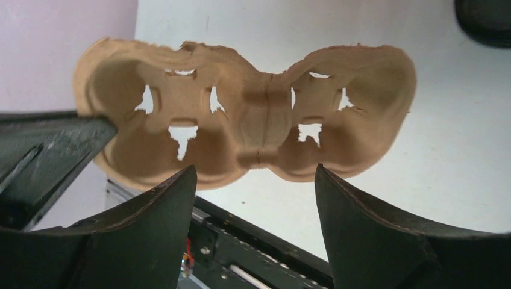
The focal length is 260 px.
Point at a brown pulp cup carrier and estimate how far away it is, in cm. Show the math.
Position in the image: (245, 139)
Opposite edges: (78, 112), (402, 121)
Apparent size = √((402 - 78)² + (121 - 112)²) = 324 px
True size ≈ 21.2 cm
Depth = focal length × true size / apparent size = 260 × 21.2 / 324 = 17.0 cm
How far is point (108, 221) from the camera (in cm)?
7.7
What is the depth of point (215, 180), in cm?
18.2
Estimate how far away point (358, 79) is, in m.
0.183
